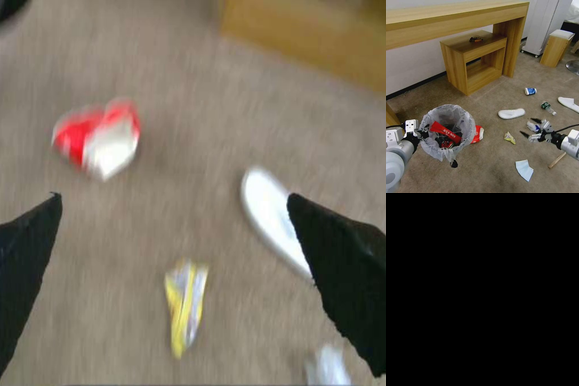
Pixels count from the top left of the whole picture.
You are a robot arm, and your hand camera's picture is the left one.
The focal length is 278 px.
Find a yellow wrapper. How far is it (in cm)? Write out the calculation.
Position in the image: (186, 303)
Edges: (168, 307), (202, 312)
Span in the image = √((202 - 168)² + (312 - 307)²) = 34 px
Actual span ≈ 5.2 cm
Distance from the camera = focal length × actual span / span in the image = 278 × 5.2 / 34 = 42.5 cm
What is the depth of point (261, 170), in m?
0.525
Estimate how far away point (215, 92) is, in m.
0.653
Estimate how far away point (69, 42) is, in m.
0.636
